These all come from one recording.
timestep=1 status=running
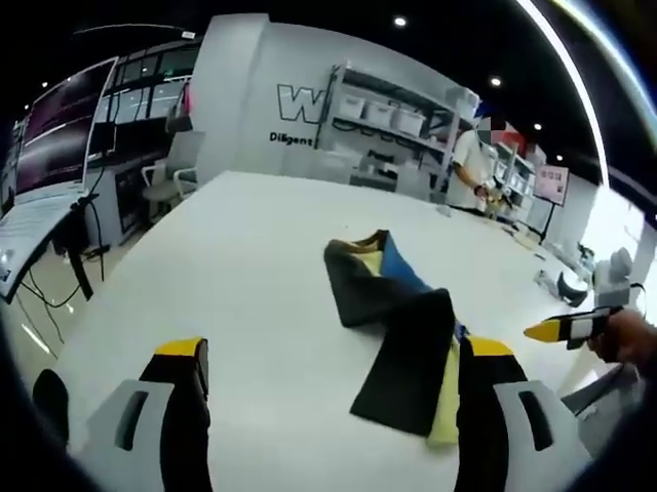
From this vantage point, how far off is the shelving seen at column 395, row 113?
1.97 metres.

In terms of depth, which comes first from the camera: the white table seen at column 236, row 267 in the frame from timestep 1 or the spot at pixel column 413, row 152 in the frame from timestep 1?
The white table seen at column 236, row 267 in the frame from timestep 1.

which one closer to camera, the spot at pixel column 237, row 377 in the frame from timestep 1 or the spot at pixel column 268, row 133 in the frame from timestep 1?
The spot at pixel column 237, row 377 in the frame from timestep 1.

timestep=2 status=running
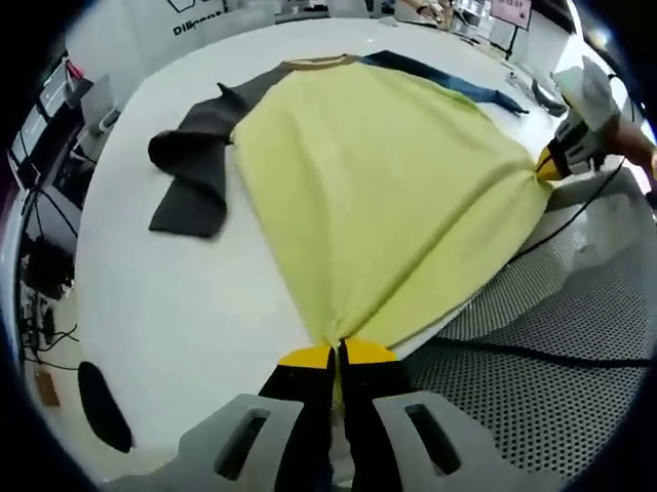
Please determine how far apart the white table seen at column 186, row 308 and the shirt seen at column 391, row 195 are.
0.18 metres.

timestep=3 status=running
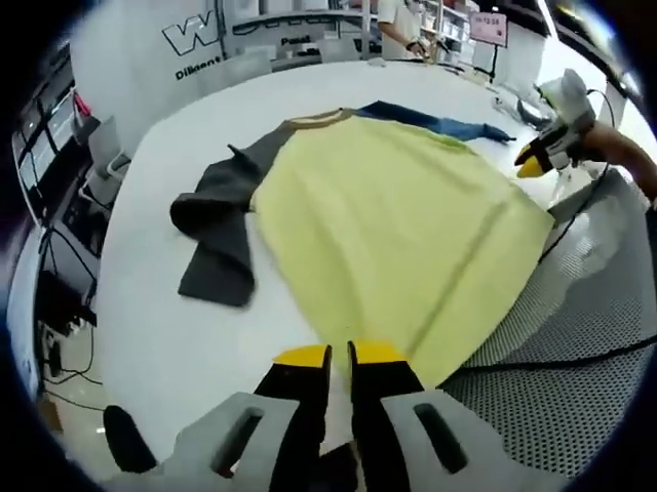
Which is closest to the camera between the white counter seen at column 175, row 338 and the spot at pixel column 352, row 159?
The white counter seen at column 175, row 338.

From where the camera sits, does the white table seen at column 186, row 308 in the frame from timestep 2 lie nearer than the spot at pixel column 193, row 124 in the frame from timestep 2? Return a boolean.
True

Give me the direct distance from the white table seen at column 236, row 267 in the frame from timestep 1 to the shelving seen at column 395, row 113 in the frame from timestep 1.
2.35 metres.

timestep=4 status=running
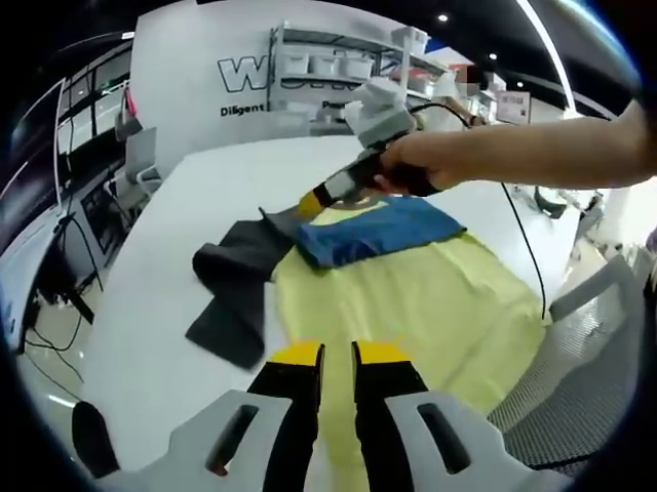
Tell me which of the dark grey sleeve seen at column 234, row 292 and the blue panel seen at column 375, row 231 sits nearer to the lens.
The dark grey sleeve.

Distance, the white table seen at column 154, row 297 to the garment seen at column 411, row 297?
0.32 metres.

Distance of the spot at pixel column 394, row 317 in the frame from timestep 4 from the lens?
0.21 metres.

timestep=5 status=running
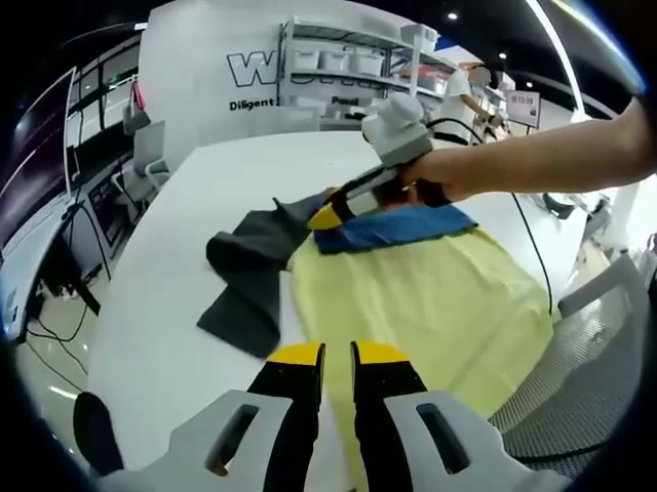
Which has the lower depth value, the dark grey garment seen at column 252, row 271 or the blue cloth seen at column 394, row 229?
The dark grey garment.

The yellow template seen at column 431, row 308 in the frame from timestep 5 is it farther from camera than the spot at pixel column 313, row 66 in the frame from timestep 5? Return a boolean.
False

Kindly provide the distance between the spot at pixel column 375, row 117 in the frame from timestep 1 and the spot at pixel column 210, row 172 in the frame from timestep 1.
2.00 metres.

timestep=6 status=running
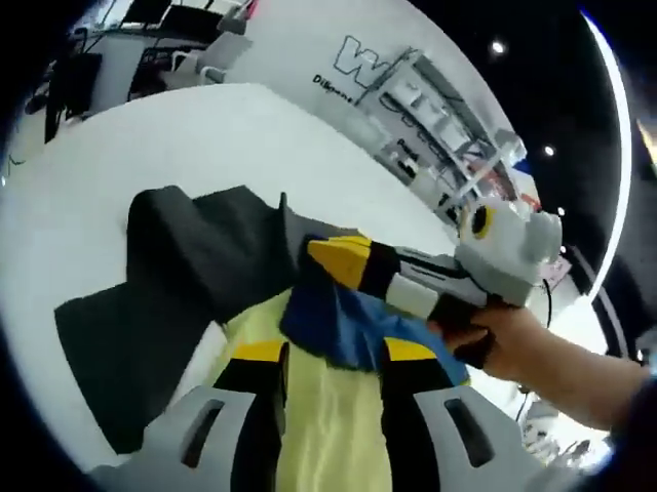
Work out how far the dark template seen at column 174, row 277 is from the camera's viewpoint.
0.11 metres.

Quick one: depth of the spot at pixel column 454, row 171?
2.70 metres.

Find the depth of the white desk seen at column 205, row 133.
0.24 metres.

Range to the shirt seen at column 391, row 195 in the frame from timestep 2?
0.16 metres.

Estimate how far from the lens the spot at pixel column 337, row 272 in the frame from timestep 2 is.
0.14 metres.

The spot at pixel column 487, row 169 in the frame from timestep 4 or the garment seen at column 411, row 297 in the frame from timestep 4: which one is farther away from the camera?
The garment seen at column 411, row 297 in the frame from timestep 4.

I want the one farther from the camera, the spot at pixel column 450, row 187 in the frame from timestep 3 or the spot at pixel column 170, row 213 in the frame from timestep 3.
The spot at pixel column 450, row 187 in the frame from timestep 3.

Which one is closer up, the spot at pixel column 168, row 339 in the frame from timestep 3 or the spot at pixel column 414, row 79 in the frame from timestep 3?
The spot at pixel column 168, row 339 in the frame from timestep 3.

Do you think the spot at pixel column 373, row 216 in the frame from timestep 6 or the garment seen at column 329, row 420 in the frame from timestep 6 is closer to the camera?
The garment seen at column 329, row 420 in the frame from timestep 6.

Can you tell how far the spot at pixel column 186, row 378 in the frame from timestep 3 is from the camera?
0.13 metres.

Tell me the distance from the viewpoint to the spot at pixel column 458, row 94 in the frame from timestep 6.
1.60 metres.

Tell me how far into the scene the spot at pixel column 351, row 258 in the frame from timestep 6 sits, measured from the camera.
0.14 metres.

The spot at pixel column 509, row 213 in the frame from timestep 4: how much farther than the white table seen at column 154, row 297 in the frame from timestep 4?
0.27 metres.

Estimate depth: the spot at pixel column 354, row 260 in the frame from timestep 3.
0.19 metres.

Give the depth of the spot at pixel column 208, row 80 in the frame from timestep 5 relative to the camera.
1.60 metres.

